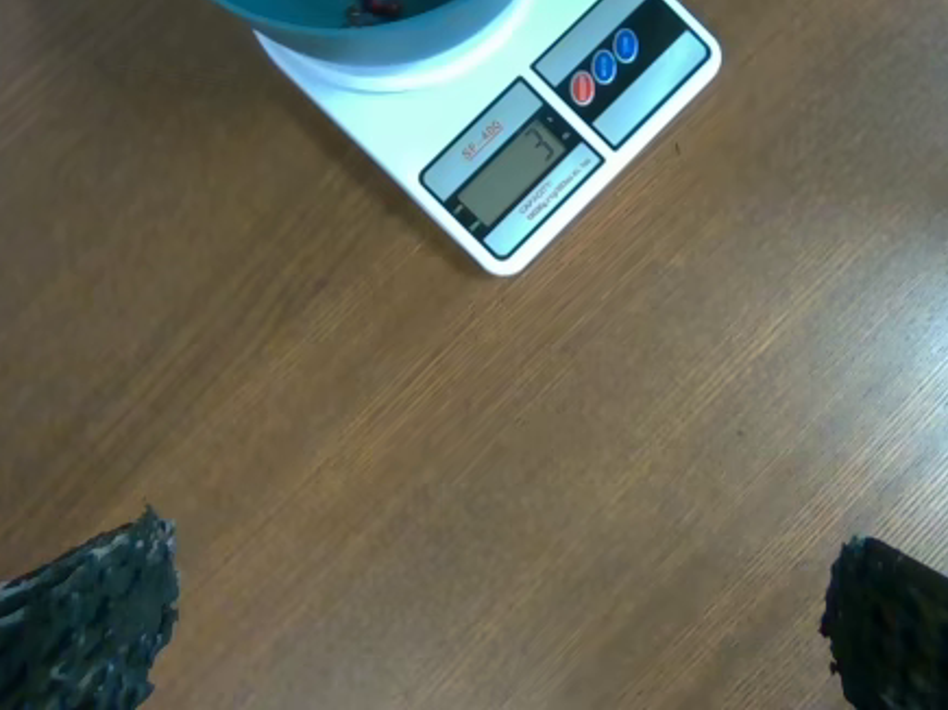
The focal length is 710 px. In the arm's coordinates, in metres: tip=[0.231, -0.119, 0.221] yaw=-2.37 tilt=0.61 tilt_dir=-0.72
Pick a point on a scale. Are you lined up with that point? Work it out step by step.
Scale: at (504, 125)
Going straight down, the gripper lands at: (539, 468)
Gap right in the picture ≈ -0.016 m
Gap up in the picture ≈ 0.155 m
Picture right, in the arm's axes = (cos(yaw), sin(yaw)) = (cos(-2.37), sin(-2.37)) = (-0.717, -0.697)
Picture up, in the arm's axes = (-sin(yaw), cos(yaw)) = (0.697, -0.717)
Move = gap right * picture right + gap up * picture up = -0.016 * (-0.717, -0.697) + 0.155 * (0.697, -0.717) = (0.120, -0.100) m
Target = tip + move = (0.231, -0.119) + (0.120, -0.100) = (0.351, -0.219) m
Distance to move = sqrt(0.120^2 + (-0.100)^2) = 0.156 m
Lined up (within 0.02 m)? 0.156 >= 0.02, so no
